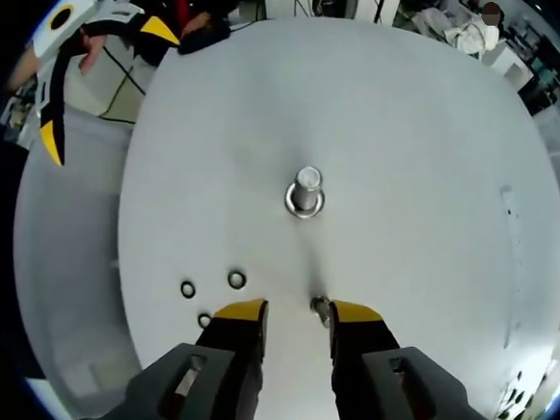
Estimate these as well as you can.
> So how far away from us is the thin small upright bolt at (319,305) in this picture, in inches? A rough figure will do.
6
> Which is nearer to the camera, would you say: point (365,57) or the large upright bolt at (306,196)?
large upright bolt at (306,196)
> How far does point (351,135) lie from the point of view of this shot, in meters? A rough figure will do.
0.21
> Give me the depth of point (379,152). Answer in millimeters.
202
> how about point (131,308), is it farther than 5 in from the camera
yes
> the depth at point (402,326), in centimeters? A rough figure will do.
16
